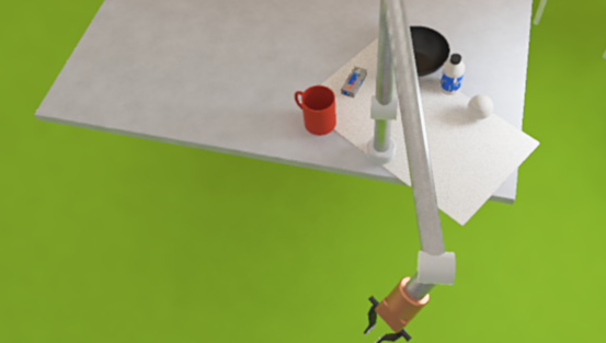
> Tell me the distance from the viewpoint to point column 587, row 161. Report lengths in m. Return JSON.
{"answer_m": 2.52}
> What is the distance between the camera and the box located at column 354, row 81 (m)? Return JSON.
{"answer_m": 1.64}
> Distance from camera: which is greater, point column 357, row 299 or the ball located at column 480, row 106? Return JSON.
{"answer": "point column 357, row 299"}
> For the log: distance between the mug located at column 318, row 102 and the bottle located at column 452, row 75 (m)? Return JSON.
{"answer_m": 0.36}
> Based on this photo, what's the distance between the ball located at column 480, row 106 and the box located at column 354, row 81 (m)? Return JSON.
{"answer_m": 0.35}
